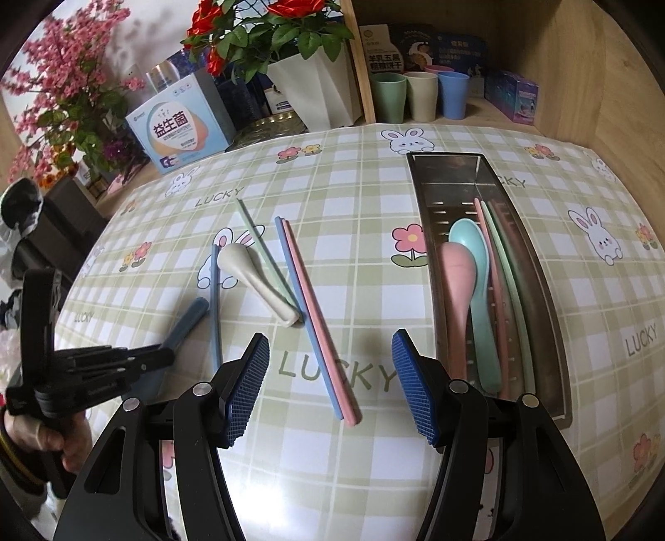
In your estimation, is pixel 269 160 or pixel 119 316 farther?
pixel 269 160

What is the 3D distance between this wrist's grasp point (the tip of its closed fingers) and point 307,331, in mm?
76

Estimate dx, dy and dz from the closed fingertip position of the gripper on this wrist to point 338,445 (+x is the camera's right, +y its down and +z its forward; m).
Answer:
(0.006, 0.080, 0.021)

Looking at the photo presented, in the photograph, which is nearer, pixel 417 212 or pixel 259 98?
pixel 417 212

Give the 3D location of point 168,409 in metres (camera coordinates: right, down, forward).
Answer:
(-0.054, 0.045, 0.066)

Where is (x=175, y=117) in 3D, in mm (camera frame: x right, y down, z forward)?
(-386, -400, 474)

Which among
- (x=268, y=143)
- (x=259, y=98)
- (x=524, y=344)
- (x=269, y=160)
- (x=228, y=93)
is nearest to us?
(x=524, y=344)

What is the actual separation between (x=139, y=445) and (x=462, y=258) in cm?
22.1

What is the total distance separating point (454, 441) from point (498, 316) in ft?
0.52

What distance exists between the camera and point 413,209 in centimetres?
26.3

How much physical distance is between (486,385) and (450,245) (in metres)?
0.12

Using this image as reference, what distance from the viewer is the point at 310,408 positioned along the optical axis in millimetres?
170

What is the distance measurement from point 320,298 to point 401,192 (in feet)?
0.52

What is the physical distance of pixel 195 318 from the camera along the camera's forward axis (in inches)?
9.18

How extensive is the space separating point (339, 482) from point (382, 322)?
127 millimetres

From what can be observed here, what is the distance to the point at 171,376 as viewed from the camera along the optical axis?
206mm

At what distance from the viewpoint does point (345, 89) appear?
0.39 meters

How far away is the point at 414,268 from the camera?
0.720ft

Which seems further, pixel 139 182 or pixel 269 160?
pixel 139 182

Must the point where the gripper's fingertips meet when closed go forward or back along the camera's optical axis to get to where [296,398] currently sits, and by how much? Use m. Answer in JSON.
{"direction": "forward", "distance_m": 0.047}

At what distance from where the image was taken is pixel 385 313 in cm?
20.2

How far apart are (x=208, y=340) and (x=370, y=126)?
0.42m

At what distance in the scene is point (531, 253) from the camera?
0.510ft

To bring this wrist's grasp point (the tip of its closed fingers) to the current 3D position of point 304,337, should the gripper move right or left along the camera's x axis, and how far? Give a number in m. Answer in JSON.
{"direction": "left", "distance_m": 0.021}

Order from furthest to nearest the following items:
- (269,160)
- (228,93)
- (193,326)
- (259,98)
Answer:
1. (259,98)
2. (228,93)
3. (269,160)
4. (193,326)

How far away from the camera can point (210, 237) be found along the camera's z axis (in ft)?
1.03

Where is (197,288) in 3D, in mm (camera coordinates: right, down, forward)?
(-148, 14, 265)
